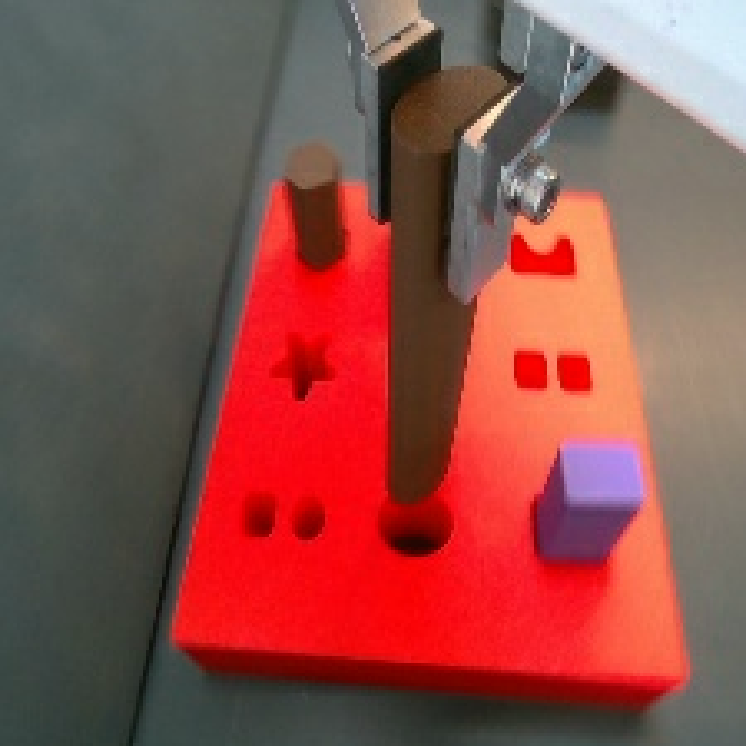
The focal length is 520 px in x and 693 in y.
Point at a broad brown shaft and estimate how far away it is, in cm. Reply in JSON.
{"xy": [429, 329], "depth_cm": 16.8}
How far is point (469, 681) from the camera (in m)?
0.245
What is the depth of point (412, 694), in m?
0.265
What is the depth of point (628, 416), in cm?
28.1
